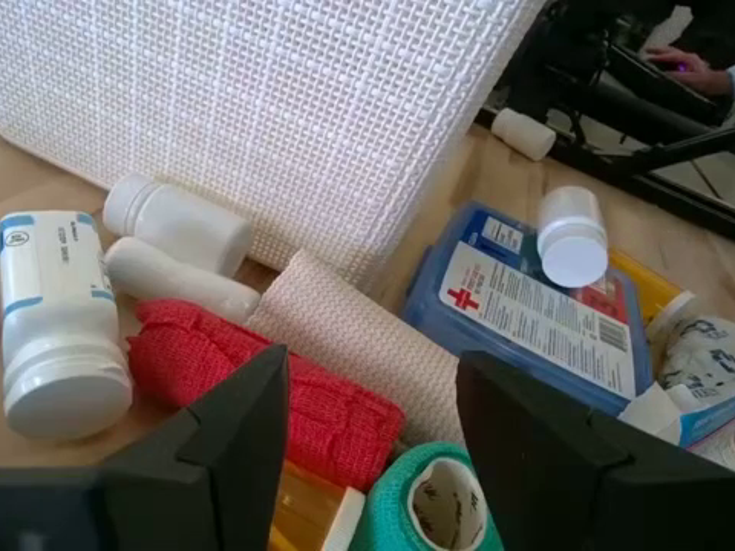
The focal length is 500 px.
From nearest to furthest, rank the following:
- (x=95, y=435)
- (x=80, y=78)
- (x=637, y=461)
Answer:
(x=637, y=461)
(x=95, y=435)
(x=80, y=78)

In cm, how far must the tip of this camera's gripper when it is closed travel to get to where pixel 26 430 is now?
13.6

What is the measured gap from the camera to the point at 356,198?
0.266 m

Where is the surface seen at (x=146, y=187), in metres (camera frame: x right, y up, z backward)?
(-0.120, 0.048, -0.260)

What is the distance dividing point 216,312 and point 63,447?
83 mm

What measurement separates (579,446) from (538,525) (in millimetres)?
18

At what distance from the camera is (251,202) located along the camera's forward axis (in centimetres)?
29.0

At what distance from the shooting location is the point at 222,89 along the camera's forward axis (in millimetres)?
249

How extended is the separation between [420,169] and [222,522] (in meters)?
0.211

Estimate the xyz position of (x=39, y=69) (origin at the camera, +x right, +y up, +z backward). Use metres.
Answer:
(-0.193, 0.121, -0.276)

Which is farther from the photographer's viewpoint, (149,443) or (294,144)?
(294,144)

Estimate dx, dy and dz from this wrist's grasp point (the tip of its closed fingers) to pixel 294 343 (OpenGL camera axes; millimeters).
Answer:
(-35, -11, -115)

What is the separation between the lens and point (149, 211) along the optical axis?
0.825ft

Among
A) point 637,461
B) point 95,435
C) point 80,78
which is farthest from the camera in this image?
point 80,78

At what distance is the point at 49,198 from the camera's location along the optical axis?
29.5 centimetres

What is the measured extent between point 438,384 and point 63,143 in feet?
0.913

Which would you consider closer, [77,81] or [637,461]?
[637,461]

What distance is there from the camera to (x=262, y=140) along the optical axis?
0.853 ft

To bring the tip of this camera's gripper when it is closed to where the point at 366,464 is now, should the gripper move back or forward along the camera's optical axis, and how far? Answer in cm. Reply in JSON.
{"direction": "forward", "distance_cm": 7.2}

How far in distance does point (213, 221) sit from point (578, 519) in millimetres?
227

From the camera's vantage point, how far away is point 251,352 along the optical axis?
20.4 cm

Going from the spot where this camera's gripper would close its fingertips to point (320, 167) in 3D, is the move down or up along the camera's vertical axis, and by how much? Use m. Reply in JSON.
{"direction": "up", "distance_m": 0.077}

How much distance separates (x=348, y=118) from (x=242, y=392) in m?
0.185

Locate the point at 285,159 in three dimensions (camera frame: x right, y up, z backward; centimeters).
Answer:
(-4.4, 6.2, -26.4)

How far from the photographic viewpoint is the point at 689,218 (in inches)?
42.89

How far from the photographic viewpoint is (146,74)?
257mm

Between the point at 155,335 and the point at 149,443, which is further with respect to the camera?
the point at 155,335
